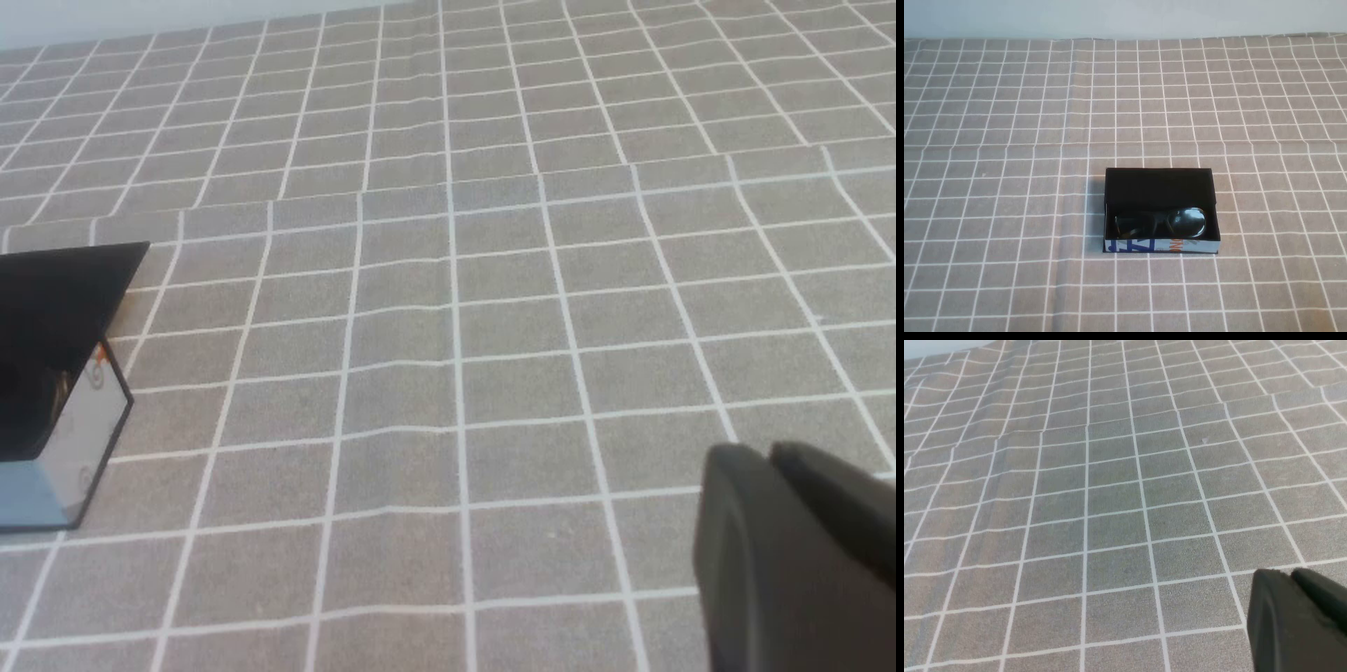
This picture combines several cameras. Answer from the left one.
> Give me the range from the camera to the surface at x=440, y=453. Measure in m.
~0.31 m.
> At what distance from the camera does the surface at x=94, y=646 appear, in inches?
~10 in.
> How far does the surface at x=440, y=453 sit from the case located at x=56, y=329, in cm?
~16 cm.
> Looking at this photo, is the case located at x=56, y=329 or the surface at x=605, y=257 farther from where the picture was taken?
The surface at x=605, y=257.
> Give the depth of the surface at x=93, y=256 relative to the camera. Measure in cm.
~37 cm.
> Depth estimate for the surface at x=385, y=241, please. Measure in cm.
~43 cm.
